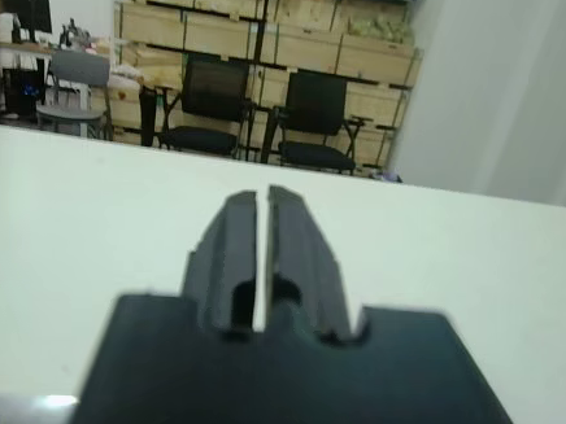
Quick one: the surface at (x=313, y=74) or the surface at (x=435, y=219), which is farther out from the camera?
The surface at (x=313, y=74)
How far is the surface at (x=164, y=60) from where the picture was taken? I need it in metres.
Roughly 2.74m
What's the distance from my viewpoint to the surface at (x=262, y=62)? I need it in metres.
Roughly 2.71m
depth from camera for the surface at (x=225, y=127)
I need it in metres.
Roughly 2.74m
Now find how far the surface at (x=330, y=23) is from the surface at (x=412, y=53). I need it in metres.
Roughly 0.58m
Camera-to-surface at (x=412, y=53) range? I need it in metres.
Roughly 2.67m
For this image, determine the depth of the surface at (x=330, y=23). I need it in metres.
Roughly 2.69m
